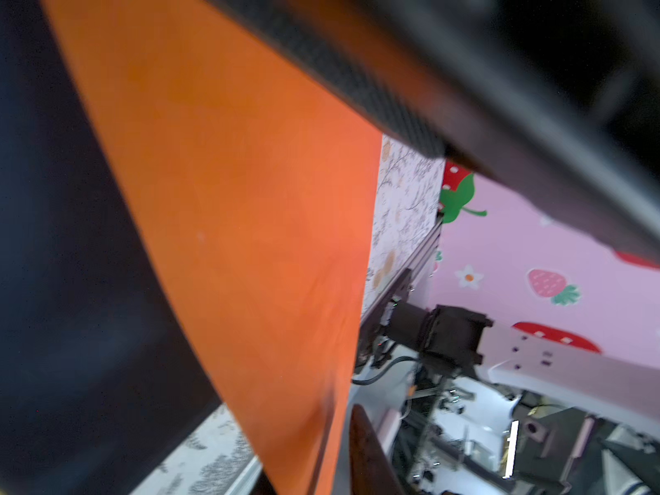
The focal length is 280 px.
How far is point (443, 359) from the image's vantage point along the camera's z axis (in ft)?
1.192

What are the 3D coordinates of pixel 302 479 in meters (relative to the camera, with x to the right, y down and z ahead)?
(-0.017, 0.136, 0.168)

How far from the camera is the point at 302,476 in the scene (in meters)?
0.170

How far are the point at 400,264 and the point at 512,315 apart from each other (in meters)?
0.352

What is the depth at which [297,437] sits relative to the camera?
2.95 inches

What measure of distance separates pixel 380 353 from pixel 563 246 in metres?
0.375

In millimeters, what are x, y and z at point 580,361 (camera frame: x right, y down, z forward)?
(270, 115, 295)

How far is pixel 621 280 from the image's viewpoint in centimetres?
46.6

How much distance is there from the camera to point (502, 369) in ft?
1.062

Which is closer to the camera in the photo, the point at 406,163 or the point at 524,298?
the point at 406,163

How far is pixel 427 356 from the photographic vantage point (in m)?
0.374

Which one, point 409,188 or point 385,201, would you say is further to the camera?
point 409,188

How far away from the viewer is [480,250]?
1.936ft

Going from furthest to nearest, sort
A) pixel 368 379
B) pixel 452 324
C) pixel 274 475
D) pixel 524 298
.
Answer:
pixel 524 298, pixel 368 379, pixel 452 324, pixel 274 475

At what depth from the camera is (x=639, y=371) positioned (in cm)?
27.3

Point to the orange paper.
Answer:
[242, 214]

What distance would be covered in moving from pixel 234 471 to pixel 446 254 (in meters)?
0.567
